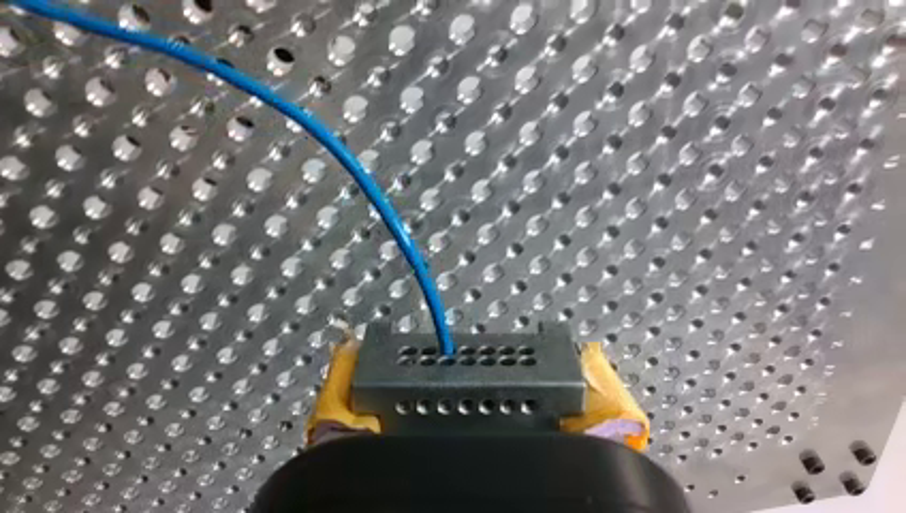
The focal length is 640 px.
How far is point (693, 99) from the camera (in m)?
0.234
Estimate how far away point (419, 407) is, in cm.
11.3
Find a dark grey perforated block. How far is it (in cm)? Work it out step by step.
Pixel: (466, 370)
Endpoints: (351, 377), (582, 377)
Apparent size = 582 - 351 = 231 px
Physical size ≈ 4.1 cm
Distance from the camera = focal length × physical size / apparent size = 640 × 4.1 / 231 = 11.4 cm
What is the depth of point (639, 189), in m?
0.254
